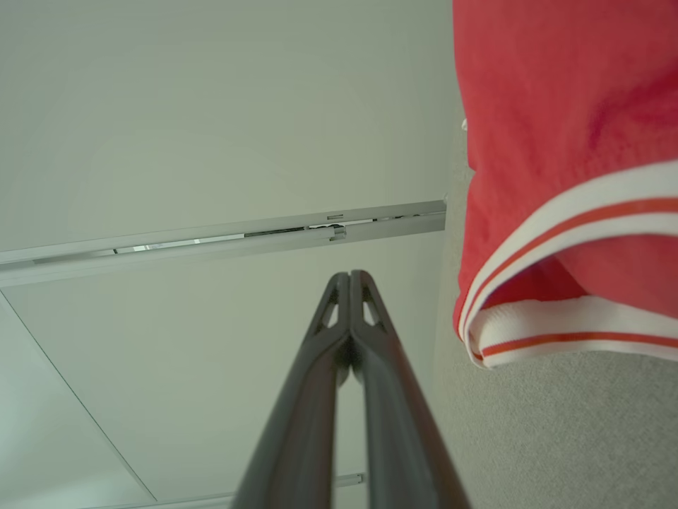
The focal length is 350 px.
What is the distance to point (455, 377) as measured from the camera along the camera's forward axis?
1.352ft

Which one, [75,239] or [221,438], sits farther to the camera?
[221,438]

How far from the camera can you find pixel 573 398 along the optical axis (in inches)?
8.53

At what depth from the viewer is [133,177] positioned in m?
0.662

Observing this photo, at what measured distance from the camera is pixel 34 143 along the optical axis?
61.0 centimetres

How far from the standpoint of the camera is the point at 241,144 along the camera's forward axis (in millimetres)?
650

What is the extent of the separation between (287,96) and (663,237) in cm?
62.5

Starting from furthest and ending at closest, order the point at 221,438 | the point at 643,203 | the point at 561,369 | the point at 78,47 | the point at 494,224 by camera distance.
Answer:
the point at 221,438, the point at 78,47, the point at 561,369, the point at 494,224, the point at 643,203

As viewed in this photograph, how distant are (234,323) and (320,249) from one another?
11.64 inches

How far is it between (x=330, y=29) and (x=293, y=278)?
0.500 metres

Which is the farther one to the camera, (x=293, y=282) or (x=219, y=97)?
(x=293, y=282)

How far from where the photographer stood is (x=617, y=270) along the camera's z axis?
0.099 metres

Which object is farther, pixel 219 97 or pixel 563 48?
pixel 219 97

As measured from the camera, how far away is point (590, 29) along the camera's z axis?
0.093 m

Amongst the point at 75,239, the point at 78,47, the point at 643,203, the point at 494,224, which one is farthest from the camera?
the point at 75,239

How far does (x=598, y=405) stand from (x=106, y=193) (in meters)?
0.798

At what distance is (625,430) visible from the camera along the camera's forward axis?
0.588ft

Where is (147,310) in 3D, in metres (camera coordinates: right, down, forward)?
(-0.452, 0.132, 0.814)

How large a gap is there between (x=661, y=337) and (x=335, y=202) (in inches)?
25.04

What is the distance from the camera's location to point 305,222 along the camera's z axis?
0.747 metres

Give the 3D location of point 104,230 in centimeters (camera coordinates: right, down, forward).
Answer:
(-48.6, -4.9, 71.3)

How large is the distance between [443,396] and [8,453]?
1.388 m

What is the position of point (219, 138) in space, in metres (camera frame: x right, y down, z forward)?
(-0.222, -0.215, 0.641)
